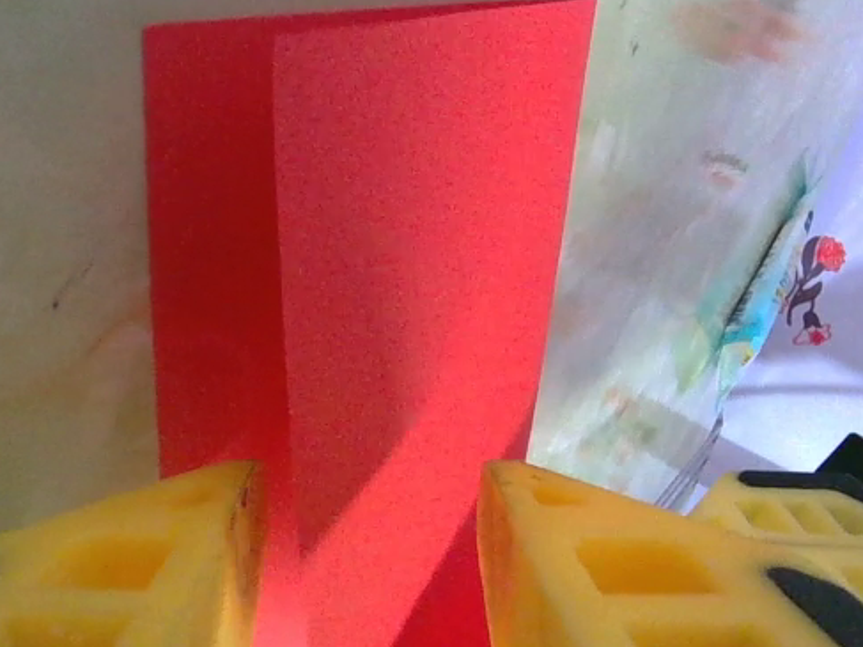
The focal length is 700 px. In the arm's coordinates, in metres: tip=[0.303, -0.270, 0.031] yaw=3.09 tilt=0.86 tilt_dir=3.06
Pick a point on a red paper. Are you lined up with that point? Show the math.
Red paper: pixel (360, 169)
Spot straight below the gripper: (353, 437)
Offset right in the picture ≈ 0.005 m
Offset up in the picture ≈ 0.038 m
Picture right, in the arm's axes = (cos(yaw), sin(yaw)) = (cos(3.09), sin(3.09)) = (-0.999, 0.052)
Picture up, in the arm's axes = (-sin(yaw), cos(yaw)) = (-0.052, -0.999)
Move = offset right × picture right + offset up × picture up = 0.005 × (-0.999, 0.052) + 0.038 × (-0.052, -0.999) = (-0.007, -0.038) m
Goal = tip + move = (0.303, -0.270) + (-0.007, -0.038) = (0.296, -0.308) m
Distance to move = √((-0.007)² + (-0.038)²) = 0.039 m
Lined up (within 0.02 m)? 0.039 ≥ 0.02, so no
